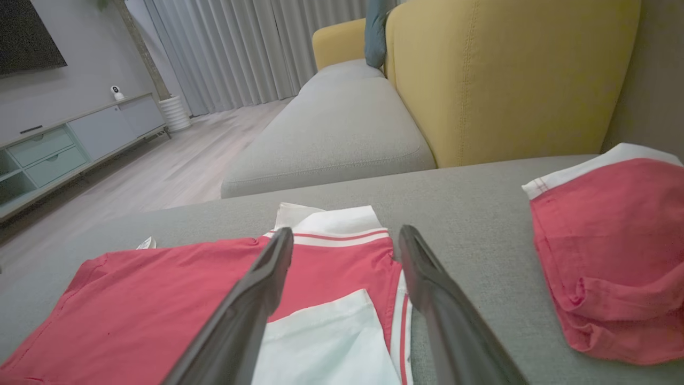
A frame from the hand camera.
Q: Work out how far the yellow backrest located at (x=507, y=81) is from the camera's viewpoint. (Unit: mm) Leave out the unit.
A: 446
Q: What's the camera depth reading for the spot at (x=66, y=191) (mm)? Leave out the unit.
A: 2046
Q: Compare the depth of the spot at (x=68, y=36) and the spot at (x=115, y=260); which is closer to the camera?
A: spot at (x=115, y=260)
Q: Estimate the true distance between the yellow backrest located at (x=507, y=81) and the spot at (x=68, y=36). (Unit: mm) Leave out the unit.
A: 3443
